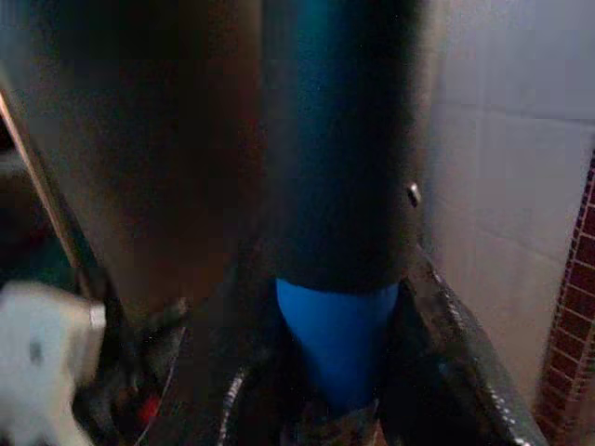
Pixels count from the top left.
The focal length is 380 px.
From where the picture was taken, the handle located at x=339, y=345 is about 0.06 m away.
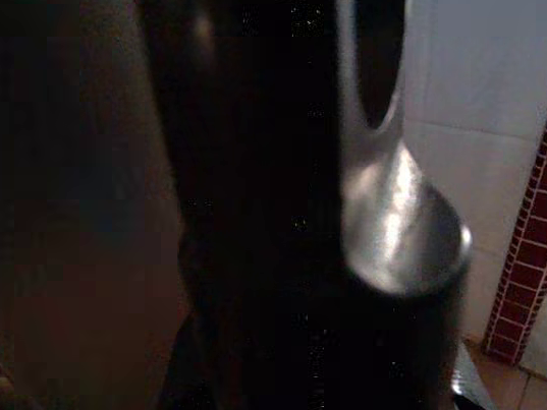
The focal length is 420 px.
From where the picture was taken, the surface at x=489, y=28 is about 0.54 m away.
